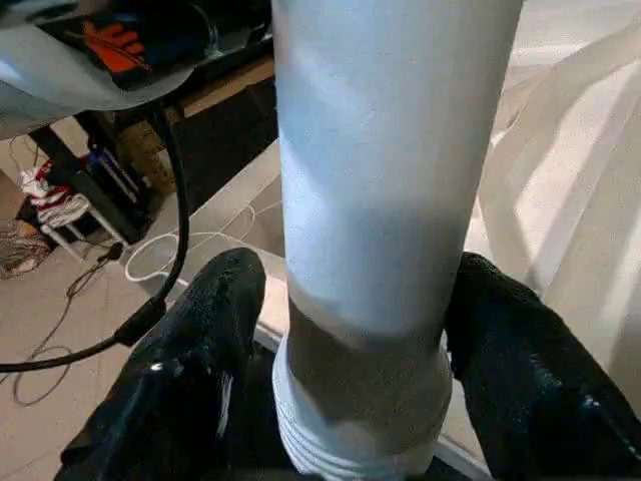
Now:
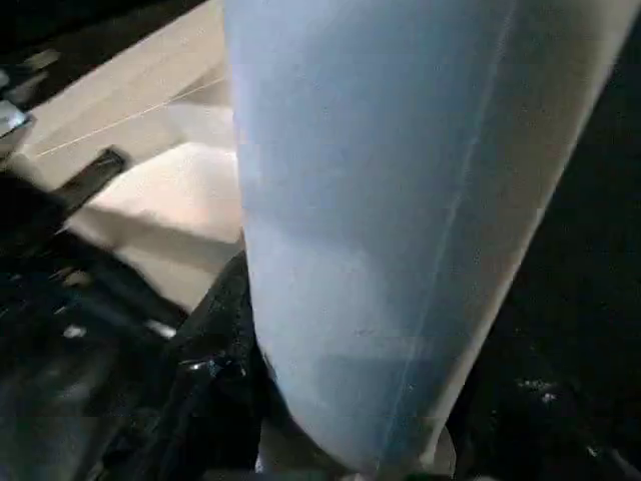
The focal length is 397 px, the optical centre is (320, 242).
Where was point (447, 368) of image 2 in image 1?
on the gripper
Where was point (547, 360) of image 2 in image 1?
on the gripper
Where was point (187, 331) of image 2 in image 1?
on the gripper
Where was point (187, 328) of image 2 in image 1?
on the gripper
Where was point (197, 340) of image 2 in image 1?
on the gripper
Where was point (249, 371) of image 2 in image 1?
on the gripper
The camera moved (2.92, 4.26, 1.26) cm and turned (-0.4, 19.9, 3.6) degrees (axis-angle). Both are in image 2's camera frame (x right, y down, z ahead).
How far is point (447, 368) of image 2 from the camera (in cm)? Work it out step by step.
Same point in image 1: it moves with the camera, so can't triangulate
Depth ≈ 6.6 cm
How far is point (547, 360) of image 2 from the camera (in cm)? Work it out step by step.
Same point in image 1: it moves with the camera, so can't triangulate
Depth ≈ 6.7 cm
